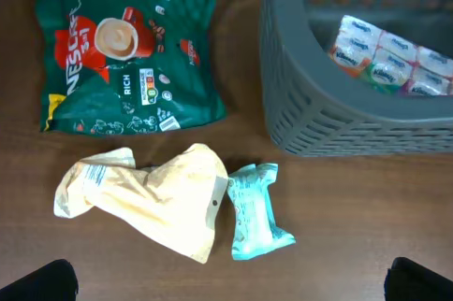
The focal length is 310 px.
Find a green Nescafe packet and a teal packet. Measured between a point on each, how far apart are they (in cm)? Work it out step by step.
Green Nescafe packet: pixel (129, 65), depth ≈ 36.6 cm
Teal packet: pixel (255, 214), depth ≈ 37.7 cm
Offset across the image ≈ 23.6 cm
Depth offset = 37.7 - 36.6 = 1.1 cm
Straight-line distance = √(offset across the image² + depth offset²) = √(23.6² + 1.1²) = 23.6 cm
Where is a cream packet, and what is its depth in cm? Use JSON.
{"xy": [161, 200], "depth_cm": 38.2}
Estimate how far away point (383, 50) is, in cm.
37.7
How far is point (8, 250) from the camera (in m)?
0.381
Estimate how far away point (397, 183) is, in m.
0.452
